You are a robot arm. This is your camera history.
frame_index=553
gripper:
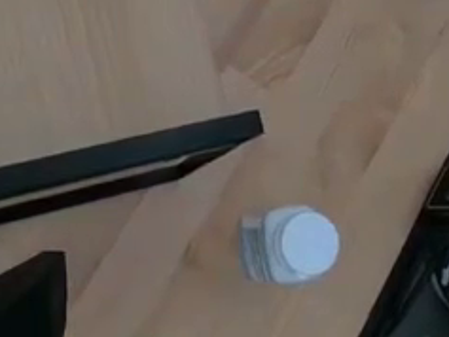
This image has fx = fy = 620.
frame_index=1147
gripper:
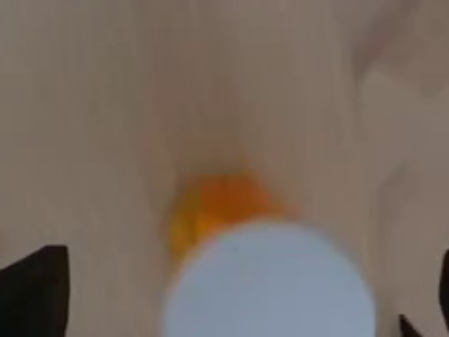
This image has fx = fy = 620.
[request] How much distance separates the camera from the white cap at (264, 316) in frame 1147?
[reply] 12.8 centimeters.
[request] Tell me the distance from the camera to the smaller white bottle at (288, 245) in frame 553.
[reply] 37.9 centimeters.
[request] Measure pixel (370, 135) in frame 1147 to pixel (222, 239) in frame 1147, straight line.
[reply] 24.1 centimeters.
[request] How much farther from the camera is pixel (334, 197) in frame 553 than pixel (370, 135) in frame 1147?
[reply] 13.6 centimeters.
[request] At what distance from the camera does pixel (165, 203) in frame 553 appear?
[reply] 44.4 centimeters.
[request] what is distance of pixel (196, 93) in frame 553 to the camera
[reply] 30.7 centimeters.
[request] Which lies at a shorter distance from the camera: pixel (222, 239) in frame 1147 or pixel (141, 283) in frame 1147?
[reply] Pixel (222, 239) in frame 1147.
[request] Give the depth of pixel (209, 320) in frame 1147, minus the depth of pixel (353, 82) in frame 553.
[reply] -37.5 centimeters.
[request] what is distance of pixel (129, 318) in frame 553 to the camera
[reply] 42.6 centimeters.
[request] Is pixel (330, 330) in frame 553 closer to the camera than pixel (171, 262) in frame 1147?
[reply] No.
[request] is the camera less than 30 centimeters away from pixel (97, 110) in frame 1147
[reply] Yes.
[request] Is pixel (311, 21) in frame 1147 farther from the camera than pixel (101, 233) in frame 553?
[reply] No.
